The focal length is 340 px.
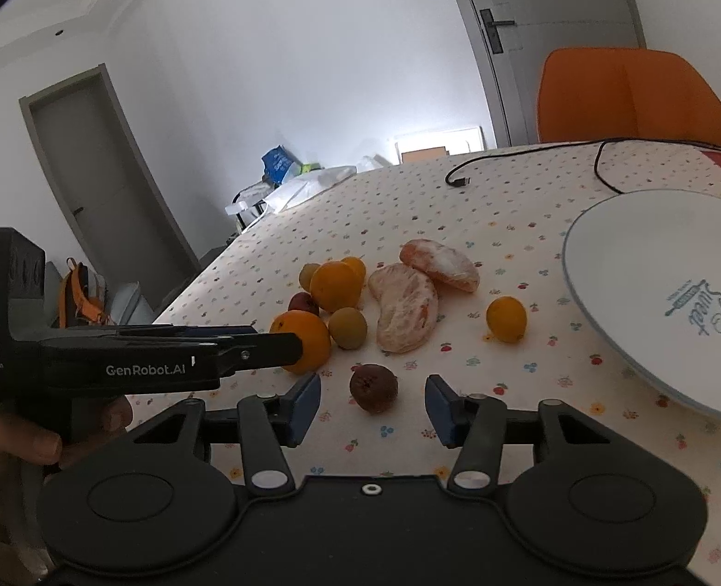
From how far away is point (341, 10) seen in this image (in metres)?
1.30

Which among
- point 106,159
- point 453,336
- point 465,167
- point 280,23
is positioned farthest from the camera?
point 106,159

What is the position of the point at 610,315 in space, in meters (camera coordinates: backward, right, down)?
(-0.148, 0.133, 0.012)

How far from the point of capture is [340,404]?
7.50 inches

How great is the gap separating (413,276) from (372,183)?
0.32 metres

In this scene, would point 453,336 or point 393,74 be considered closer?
point 453,336

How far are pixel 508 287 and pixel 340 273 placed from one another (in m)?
0.12

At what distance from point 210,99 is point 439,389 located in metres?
2.41

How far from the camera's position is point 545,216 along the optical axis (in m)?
0.27

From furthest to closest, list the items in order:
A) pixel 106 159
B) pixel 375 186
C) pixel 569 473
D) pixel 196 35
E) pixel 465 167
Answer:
pixel 106 159 > pixel 196 35 > pixel 375 186 > pixel 465 167 > pixel 569 473

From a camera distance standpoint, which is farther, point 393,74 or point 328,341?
point 393,74

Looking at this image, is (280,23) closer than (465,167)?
No

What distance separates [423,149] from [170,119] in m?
1.85

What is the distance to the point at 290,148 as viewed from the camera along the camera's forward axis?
1.94 meters

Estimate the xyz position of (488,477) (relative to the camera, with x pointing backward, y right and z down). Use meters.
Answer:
(-0.055, 0.024, 0.035)

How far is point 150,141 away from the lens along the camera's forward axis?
2.22 meters

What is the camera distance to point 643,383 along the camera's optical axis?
0.404ft

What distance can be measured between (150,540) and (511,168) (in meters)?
0.47

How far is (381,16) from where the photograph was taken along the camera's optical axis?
4.183 ft

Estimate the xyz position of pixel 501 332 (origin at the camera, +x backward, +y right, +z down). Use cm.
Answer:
(-17.8, 7.7, 2.1)

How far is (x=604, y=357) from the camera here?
0.15m

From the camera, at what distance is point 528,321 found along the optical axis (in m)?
0.19

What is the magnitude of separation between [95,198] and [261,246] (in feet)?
7.97
